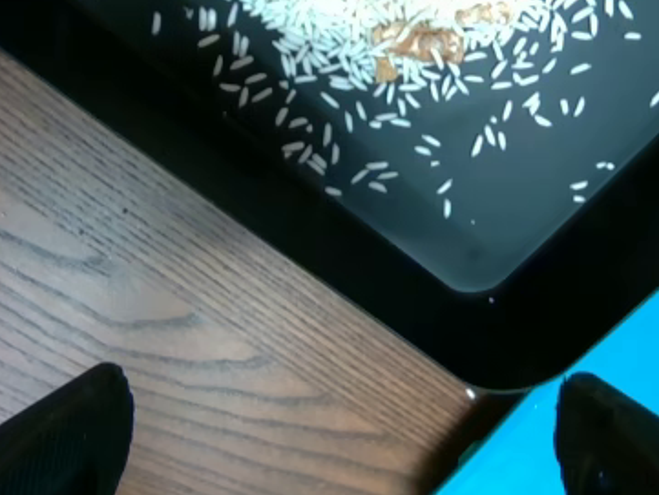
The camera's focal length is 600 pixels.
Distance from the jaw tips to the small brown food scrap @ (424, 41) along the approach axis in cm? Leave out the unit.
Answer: 11.0
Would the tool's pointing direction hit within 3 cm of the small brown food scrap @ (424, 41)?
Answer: No.
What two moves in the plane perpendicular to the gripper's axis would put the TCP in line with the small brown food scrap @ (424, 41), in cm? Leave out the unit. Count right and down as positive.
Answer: 2.4, -3.3
